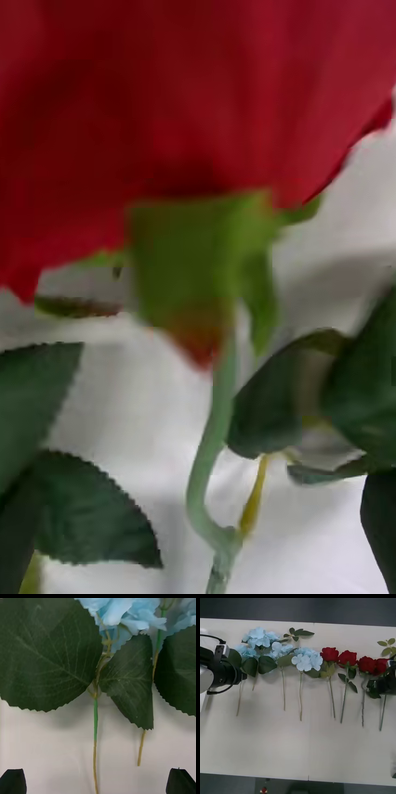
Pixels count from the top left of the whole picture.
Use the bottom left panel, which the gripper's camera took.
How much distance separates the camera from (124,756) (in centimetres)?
19.3

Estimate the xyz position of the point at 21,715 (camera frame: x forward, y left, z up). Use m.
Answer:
(0.185, 0.089, -0.022)

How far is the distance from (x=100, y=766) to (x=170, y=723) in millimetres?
101

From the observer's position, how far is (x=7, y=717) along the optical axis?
183 millimetres

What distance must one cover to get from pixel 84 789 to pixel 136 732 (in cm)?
9.1

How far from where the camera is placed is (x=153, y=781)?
0.194 metres

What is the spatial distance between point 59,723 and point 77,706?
0.029 meters

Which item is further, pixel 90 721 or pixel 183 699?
pixel 90 721

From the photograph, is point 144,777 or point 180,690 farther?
point 144,777

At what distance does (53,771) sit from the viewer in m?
0.185

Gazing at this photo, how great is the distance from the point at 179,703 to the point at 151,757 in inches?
3.12

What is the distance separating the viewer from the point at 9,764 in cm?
18.2

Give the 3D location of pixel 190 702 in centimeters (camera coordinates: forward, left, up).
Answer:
(14.8, -8.5, -0.6)

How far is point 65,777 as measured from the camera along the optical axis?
0.186 m

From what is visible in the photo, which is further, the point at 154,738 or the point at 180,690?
the point at 154,738

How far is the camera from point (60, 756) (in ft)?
0.613

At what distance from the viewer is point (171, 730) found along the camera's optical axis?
0.199m
